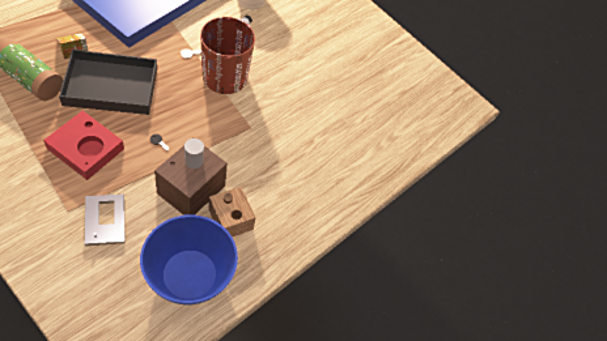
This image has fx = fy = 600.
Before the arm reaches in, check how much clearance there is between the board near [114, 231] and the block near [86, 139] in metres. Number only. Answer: 0.034
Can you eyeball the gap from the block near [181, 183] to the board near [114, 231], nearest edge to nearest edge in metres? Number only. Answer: 0.051
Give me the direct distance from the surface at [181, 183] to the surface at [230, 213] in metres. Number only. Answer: 0.091
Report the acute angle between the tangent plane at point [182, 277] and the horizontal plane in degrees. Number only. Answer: 0
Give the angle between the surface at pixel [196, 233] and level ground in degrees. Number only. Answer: 66
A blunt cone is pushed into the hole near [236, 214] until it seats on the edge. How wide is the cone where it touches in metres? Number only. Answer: 0.018
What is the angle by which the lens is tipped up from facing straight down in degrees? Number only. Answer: 33
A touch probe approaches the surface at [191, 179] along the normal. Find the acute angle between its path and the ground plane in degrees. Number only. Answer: 90
